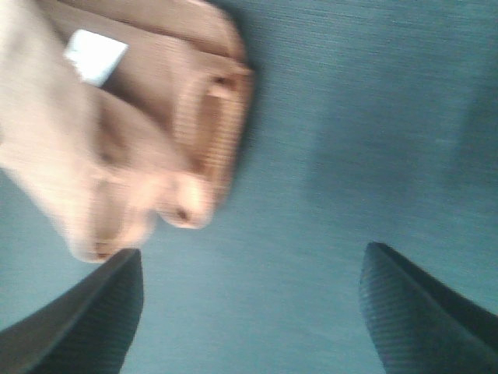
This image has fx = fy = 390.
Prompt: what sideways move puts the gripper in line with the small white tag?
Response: Left: 8.5 centimetres

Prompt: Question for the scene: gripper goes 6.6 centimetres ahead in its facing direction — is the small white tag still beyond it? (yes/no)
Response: Yes

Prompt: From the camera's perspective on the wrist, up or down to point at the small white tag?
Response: Up

